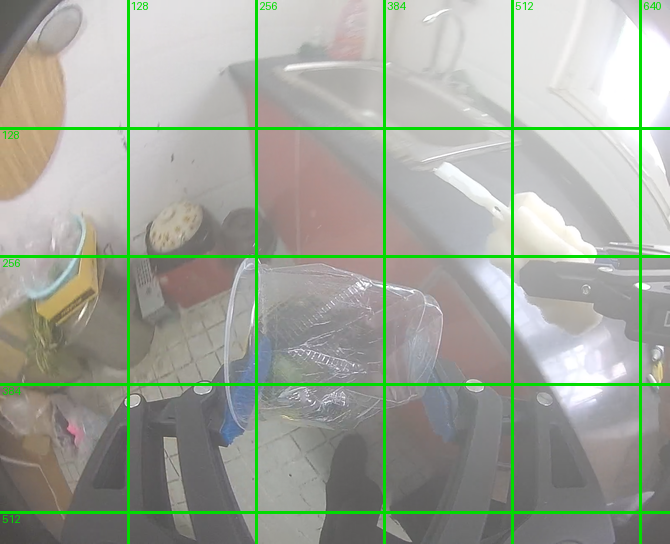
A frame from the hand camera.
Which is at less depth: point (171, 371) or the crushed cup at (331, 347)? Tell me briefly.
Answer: The crushed cup at (331, 347), I think.
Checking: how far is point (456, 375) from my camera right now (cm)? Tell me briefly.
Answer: 8.1cm from the camera.
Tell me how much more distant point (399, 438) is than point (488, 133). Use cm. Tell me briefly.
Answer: Close to 34.8cm.
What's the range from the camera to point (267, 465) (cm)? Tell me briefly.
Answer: I'd estimate 67.7cm.
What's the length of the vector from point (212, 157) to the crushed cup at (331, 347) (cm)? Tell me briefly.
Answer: Around 93.6cm, point to point.
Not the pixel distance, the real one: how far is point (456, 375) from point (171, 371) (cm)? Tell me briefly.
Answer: Around 104.9cm.
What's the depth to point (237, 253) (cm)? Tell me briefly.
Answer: Maybe 95.8cm.
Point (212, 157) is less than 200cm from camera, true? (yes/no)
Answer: yes
